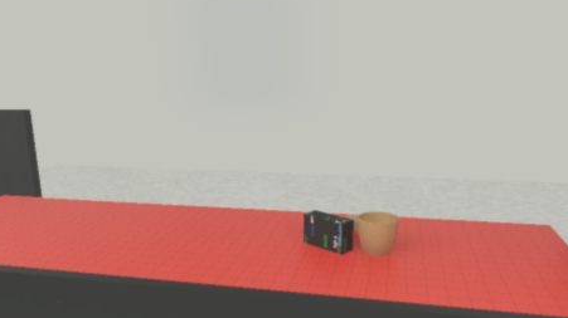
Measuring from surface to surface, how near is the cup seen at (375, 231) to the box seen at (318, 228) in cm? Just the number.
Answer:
1.0
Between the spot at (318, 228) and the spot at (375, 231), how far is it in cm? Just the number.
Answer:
14.4
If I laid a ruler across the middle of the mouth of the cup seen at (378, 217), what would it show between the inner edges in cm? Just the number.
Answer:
8.7
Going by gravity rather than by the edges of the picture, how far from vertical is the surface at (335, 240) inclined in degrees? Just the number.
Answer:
0
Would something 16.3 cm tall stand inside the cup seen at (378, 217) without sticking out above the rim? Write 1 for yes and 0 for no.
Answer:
0
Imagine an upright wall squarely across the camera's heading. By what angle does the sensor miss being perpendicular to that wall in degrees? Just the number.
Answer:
79
